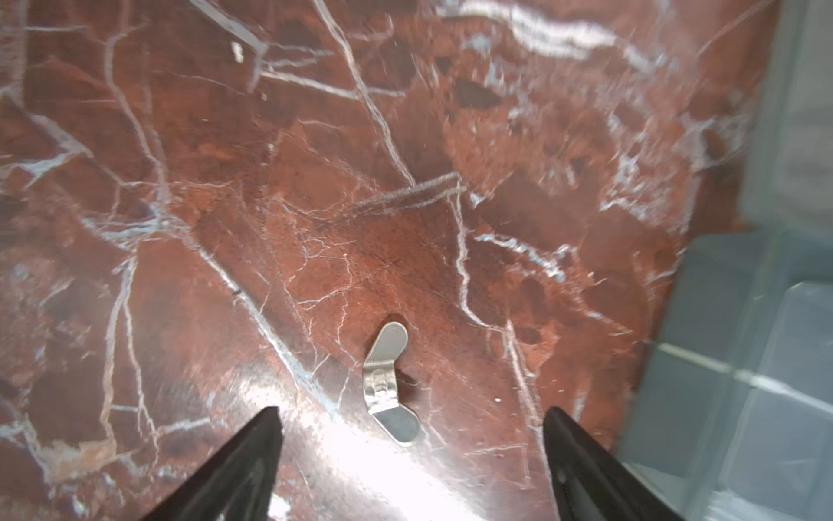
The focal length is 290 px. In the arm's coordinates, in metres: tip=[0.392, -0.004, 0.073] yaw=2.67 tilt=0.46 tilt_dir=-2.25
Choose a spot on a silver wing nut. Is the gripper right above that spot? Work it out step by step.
Silver wing nut: at (389, 383)
Spot straight below the gripper: (399, 357)
Offset right in the picture ≈ -0.005 m
Offset up in the picture ≈ -0.007 m
Picture right, in the arm's axes = (cos(yaw), sin(yaw)) = (cos(2.67), sin(2.67)) = (-0.891, 0.454)
Picture up, in the arm's axes = (-sin(yaw), cos(yaw)) = (-0.454, -0.891)
Move = offset right × picture right + offset up × picture up = -0.005 × (-0.891, 0.454) + (-0.007) × (-0.454, -0.891) = (0.008, 0.004) m
Target = tip + move = (0.392, -0.004) + (0.008, 0.004) = (0.400, 0.000) m
Distance to move = √(0.008² + 0.004²) = 0.009 m
Lined up (within 0.02 m)? 0.009 < 0.02, so yes
